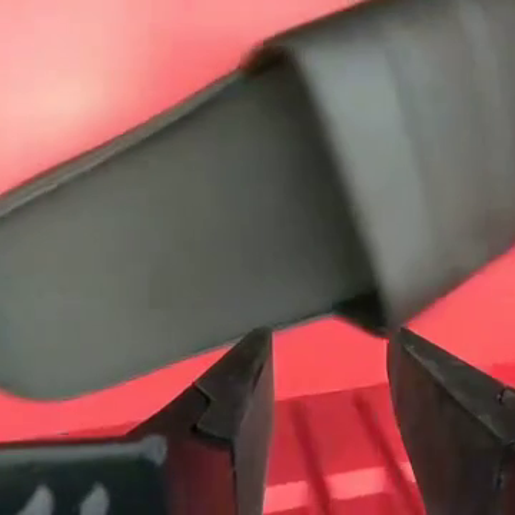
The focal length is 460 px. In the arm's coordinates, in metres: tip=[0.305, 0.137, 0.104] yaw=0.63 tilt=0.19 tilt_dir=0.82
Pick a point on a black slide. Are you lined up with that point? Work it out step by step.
Black slide: pixel (316, 195)
Where the gripper would land: (272, 241)
Offset right in the image ≈ 0.019 m
Offset up in the image ≈ 0.019 m
Image right, in the arm's axes = (cos(yaw), sin(yaw)) = (cos(0.63), sin(0.63)) = (0.808, 0.589)
Image up, in the arm's axes = (-sin(yaw), cos(yaw)) = (-0.589, 0.808)
Move = offset right * image right + offset up * image up = 0.019 * (0.808, 0.589) + 0.019 * (-0.589, 0.808) = (0.004, 0.027) m
Target = tip + move = (0.305, 0.137) + (0.004, 0.027) = (0.309, 0.164) m
Distance to move = sqrt(0.004^2 + 0.027^2) = 0.027 m
Lined up (within 0.02 m)? 0.027 >= 0.02, so no
